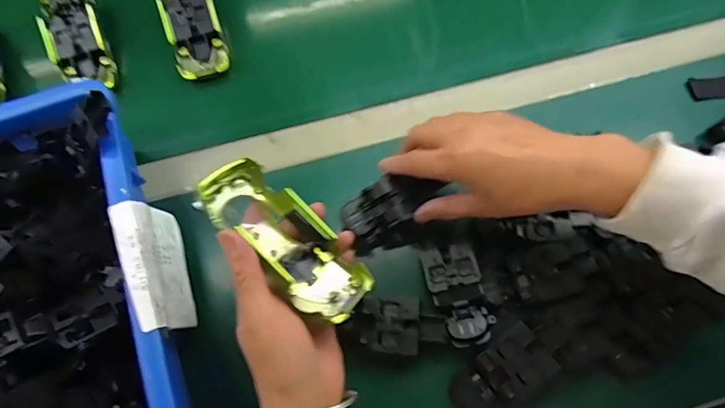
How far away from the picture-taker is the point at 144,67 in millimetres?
483

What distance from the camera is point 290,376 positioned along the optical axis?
266mm

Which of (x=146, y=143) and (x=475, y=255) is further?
(x=146, y=143)

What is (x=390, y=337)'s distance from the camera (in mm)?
351

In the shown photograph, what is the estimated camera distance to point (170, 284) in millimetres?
343

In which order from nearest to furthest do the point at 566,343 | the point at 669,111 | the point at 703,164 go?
the point at 703,164 → the point at 566,343 → the point at 669,111

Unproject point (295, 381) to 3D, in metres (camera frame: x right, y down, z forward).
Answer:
(-0.041, 0.108, 0.266)

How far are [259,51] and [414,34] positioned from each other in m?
0.176

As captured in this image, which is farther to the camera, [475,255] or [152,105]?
[152,105]

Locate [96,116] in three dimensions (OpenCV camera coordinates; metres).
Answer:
(-0.208, -0.068, 0.343)

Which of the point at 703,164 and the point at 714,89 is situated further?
the point at 714,89

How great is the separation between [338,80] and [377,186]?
16.8 cm

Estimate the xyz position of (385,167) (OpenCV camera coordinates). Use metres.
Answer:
(0.019, -0.031, 0.371)

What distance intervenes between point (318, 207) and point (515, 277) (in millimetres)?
179

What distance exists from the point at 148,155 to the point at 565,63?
1.455 feet

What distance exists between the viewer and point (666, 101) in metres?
0.449

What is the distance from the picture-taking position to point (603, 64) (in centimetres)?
46.1

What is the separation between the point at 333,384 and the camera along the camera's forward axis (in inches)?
11.55

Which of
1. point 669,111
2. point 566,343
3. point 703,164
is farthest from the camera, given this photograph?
point 669,111

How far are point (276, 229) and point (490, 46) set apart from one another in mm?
329

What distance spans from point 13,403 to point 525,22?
0.567 meters

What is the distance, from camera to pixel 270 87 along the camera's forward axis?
0.487 meters

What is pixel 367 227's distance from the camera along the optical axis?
1.213 ft
